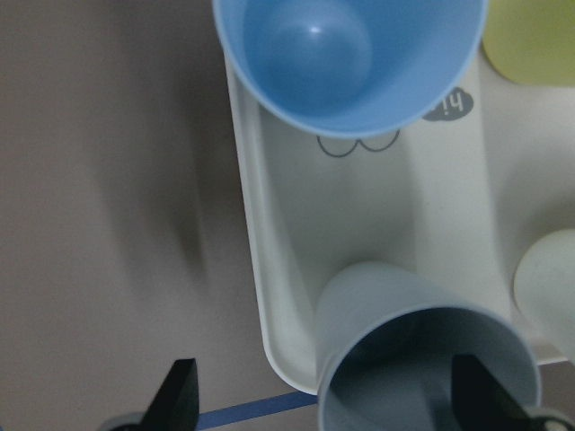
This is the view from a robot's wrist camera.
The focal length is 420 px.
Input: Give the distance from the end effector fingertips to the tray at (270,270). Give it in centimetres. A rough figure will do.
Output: Approximately 6 cm.
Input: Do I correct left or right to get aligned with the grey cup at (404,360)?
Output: It's right for the grey cup at (404,360).
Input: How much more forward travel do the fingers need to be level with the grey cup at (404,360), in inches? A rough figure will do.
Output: Around 2 in forward.
